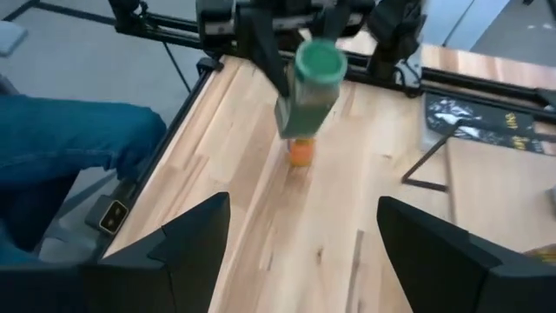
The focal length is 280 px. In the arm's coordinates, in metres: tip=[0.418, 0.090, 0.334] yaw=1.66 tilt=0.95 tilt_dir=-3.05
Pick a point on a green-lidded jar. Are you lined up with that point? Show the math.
Green-lidded jar: pixel (315, 73)
Where the gripper would land if lowered vertically: (287, 308)
Offset right in the picture ≈ 0.018 m
Offset up in the picture ≈ 0.137 m
Picture right, in the arm's axes = (cos(yaw), sin(yaw)) = (cos(1.66), sin(1.66)) = (-0.089, 0.996)
Picture up, in the arm's axes = (-sin(yaw), cos(yaw)) = (-0.996, -0.089)
Move = offset right × picture right + offset up × picture up = 0.018 × (-0.089, 0.996) + 0.137 × (-0.996, -0.089) = (-0.138, 0.006) m
Goal = tip + move = (0.418, 0.090) + (-0.138, 0.006) = (0.280, 0.096) m
Length of the move = √((-0.138)² + 0.006²) = 0.138 m
Lined up (within 0.02 m)? 0.138 ≥ 0.02, so no
